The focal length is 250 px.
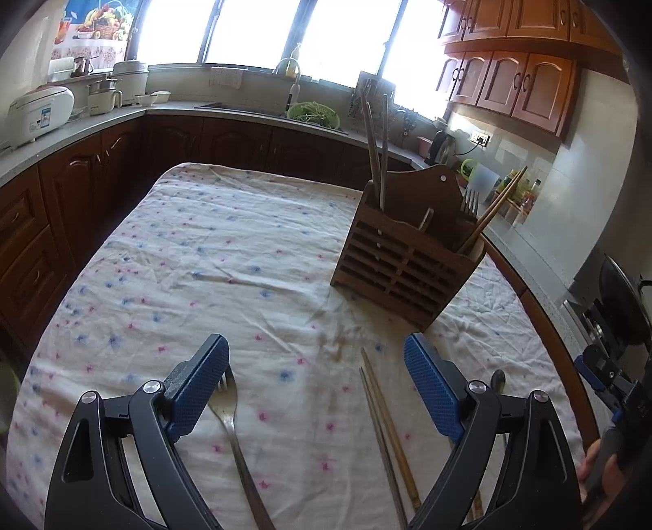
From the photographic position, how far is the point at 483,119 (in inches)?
45.70

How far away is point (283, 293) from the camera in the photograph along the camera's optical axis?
0.285m

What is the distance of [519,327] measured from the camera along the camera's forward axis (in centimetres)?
35.7

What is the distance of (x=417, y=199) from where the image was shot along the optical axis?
279 mm

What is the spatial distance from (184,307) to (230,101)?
5.425ft

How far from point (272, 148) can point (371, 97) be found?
722 millimetres

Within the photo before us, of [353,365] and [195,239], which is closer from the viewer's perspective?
[353,365]

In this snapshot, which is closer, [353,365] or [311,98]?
[353,365]

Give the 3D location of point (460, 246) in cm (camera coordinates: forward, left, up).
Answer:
(25.7, -17.1, 2.4)

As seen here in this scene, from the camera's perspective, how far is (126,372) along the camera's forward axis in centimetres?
15.7

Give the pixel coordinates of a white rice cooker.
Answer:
[39, 116]

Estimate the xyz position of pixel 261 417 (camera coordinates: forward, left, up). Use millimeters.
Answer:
(172, 42, -119)

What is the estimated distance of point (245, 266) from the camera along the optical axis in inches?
11.90

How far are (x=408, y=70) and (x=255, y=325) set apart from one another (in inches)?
81.94

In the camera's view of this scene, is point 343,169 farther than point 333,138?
Yes

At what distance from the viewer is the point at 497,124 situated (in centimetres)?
104.1

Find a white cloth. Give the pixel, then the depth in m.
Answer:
[228, 253], 0.311 m

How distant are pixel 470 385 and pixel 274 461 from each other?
154mm

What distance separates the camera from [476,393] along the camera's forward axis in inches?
2.51
